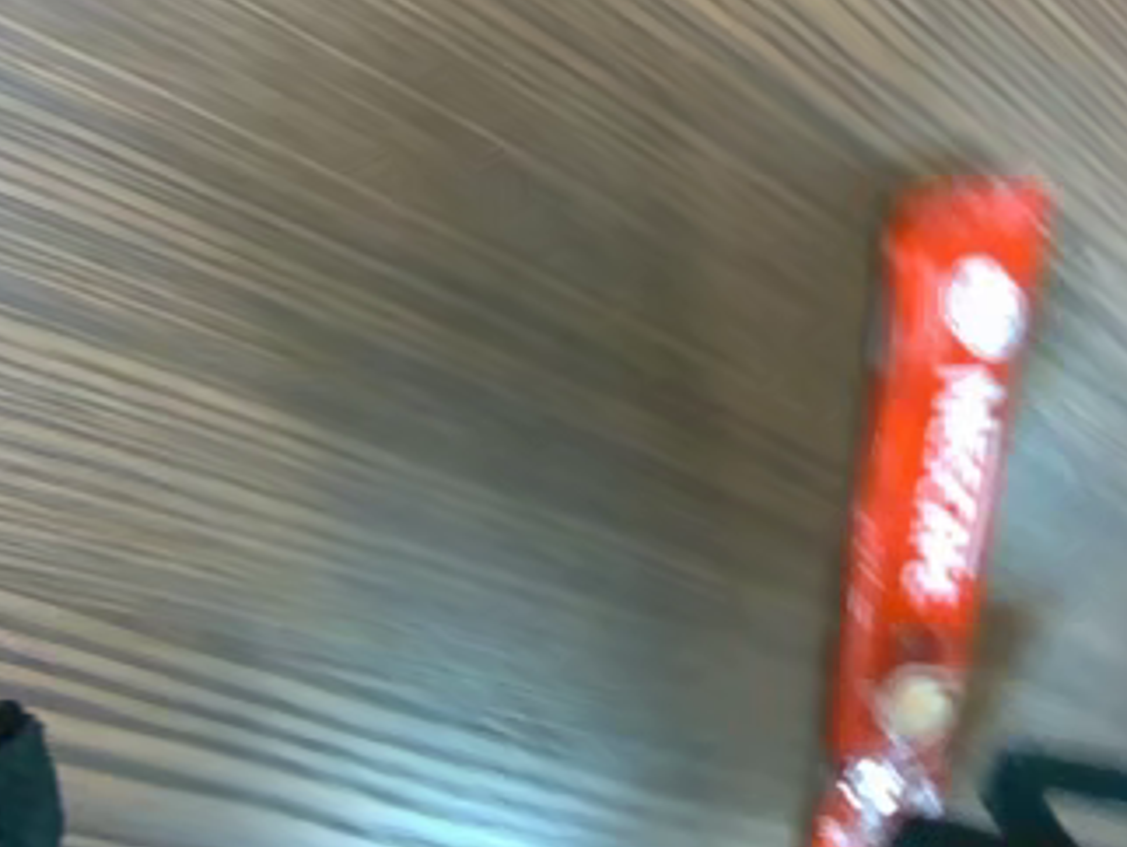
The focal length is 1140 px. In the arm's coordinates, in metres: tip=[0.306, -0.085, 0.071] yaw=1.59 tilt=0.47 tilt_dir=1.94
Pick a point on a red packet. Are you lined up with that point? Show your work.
Red packet: pixel (971, 222)
Spot straight below the gripper: (363, 431)
Offset right in the image ≈ 0.106 m
Offset up in the image ≈ 0.026 m
Image right, in the arm's axes = (cos(yaw), sin(yaw)) = (cos(1.59), sin(1.59)) = (-0.019, 1.000)
Image up, in the arm's axes = (-sin(yaw), cos(yaw)) = (-1.000, -0.019)
Move = offset right * image right + offset up * image up = 0.106 * (-0.019, 1.000) + 0.026 * (-1.000, -0.019) = (-0.028, 0.106) m
Target = tip + move = (0.306, -0.085) + (-0.028, 0.106) = (0.278, 0.021) m
Distance to move = sqrt((-0.028)^2 + 0.106^2) = 0.110 m
Lined up (within 0.02 m)? 0.110 >= 0.02, so no
